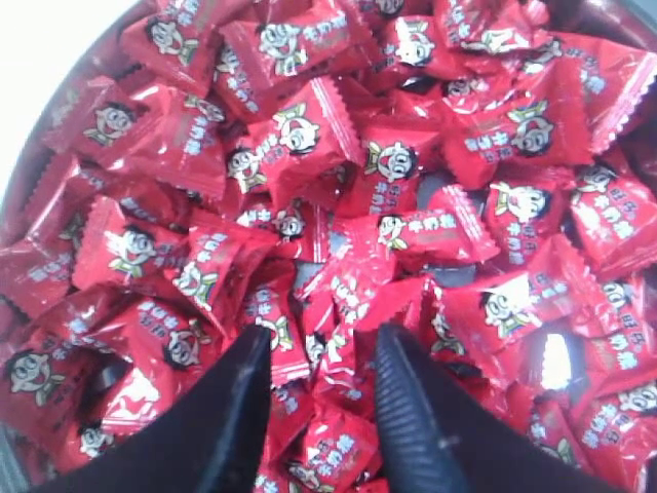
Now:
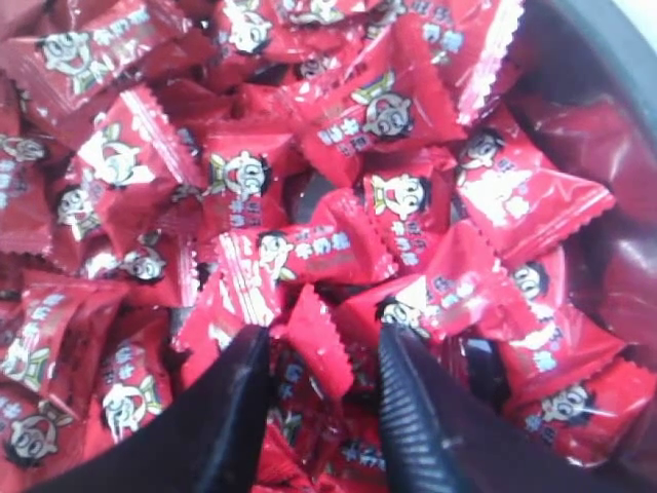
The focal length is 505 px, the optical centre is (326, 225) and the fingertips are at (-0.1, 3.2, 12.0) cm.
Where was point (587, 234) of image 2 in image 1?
out of view
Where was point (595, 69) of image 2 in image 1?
out of view
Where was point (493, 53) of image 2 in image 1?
[628, 100]
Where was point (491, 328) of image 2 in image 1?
[579, 324]
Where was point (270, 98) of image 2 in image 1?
[425, 104]
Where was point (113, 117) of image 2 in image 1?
[301, 98]
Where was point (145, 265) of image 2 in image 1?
[290, 223]
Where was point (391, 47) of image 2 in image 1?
[550, 81]
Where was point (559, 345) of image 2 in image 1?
[642, 348]
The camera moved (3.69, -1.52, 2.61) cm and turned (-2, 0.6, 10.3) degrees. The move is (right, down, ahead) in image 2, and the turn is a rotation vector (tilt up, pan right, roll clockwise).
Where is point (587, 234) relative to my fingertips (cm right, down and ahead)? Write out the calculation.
In image 1: out of view, so can't triangulate
Depth by eye ≈ 12.8 cm
Right of the camera = (x − centre x) × depth ÷ focal length = (587 − 326) × 12.8 ÷ 505 = 6.6 cm
Down from the camera = (y − centre y) × depth ÷ focal length = (234 − 225) × 12.8 ÷ 505 = 0.2 cm
Offset = (right, down, depth) − fingertips = (6.6, 0.2, 12.8) − (-0.1, 3.2, 12.0) = (6.7, -3.0, 0.8) cm
Between the fingers? no
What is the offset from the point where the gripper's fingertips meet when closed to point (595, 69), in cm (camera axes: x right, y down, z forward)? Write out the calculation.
In image 1: out of view, so can't triangulate
Depth by eye ≈ 10.8 cm
Right of the camera = (x − centre x) × depth ÷ focal length = (595 − 326) × 10.8 ÷ 505 = 5.8 cm
Down from the camera = (y − centre y) × depth ÷ focal length = (69 − 225) × 10.8 ÷ 505 = -3.3 cm
Offset = (right, down, depth) − fingertips = (5.8, -3.3, 10.8) − (-0.1, 3.2, 12.0) = (5.9, -6.5, -1.2) cm
Between the fingers? no
